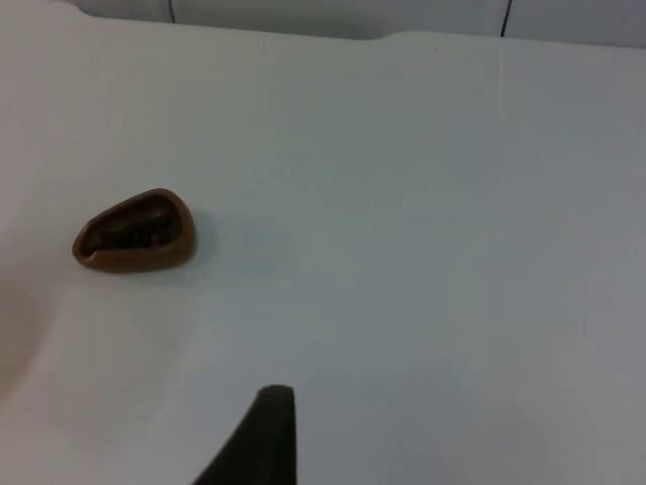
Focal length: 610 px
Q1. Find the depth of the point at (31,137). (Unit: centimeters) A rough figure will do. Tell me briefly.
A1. Maybe 60 centimeters.

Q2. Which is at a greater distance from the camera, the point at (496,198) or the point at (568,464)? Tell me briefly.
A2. Probably the point at (496,198).

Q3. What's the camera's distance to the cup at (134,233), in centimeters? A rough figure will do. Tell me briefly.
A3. Looks like 51 centimeters.

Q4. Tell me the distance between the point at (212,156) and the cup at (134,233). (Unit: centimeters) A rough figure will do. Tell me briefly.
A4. roughly 12 centimeters

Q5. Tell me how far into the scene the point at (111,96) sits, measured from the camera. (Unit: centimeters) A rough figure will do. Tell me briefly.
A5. About 64 centimeters from the camera.

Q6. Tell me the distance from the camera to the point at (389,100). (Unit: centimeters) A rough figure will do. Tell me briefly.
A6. Close to 64 centimeters.

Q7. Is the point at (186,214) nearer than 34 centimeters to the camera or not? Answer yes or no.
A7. No.

